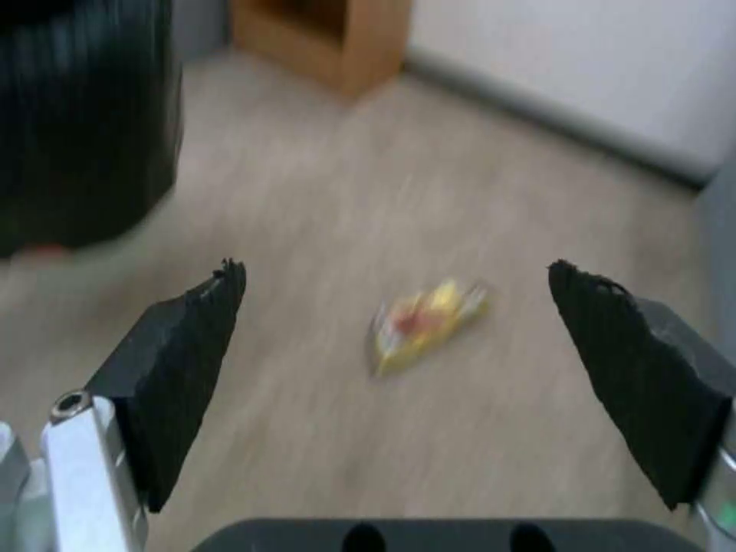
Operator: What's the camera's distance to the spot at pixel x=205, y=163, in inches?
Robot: 26.4 inches, roughly.
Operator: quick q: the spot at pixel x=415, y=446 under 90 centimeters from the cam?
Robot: Yep.
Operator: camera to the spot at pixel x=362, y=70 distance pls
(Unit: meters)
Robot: Looks like 0.948 meters.
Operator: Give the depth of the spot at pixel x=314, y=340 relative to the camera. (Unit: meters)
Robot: I'd estimate 0.471 meters.
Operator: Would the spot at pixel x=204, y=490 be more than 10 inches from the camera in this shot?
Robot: Yep.
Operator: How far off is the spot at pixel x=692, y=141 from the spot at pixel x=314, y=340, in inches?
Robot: The distance is about 38.6 inches.
